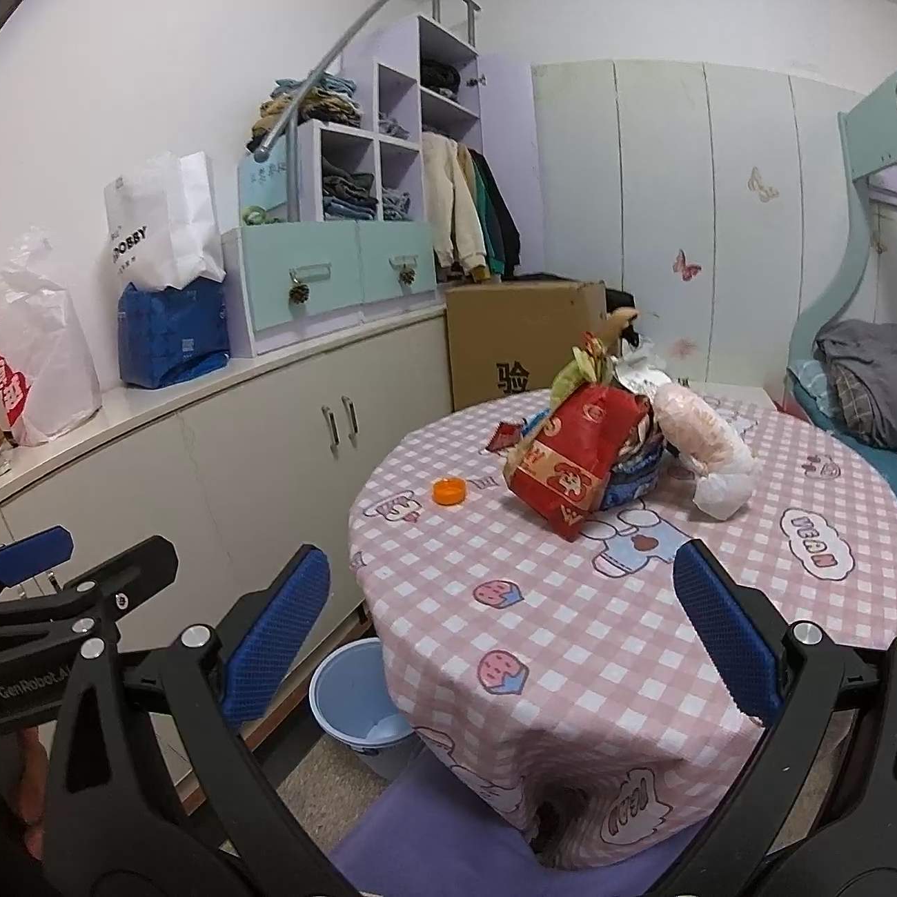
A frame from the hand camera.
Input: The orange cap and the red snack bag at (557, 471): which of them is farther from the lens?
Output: the orange cap
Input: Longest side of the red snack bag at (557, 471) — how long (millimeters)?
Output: 114 mm
